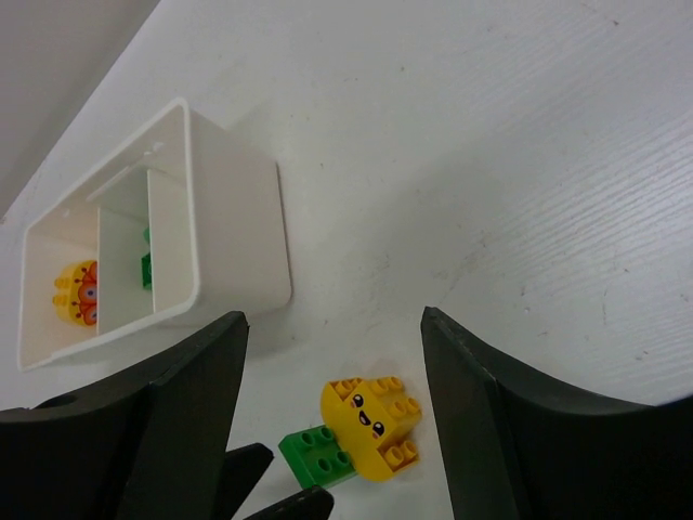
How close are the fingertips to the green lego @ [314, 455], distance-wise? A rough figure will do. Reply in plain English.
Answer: Measured from the fingertips, the green lego @ [314, 455] is 11 centimetres away.
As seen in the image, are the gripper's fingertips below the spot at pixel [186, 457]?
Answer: No.
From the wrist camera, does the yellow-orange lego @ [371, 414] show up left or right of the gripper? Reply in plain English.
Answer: To grasp the yellow-orange lego @ [371, 414], the jaws have to slide right.
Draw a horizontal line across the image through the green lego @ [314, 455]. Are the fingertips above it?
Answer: Yes.
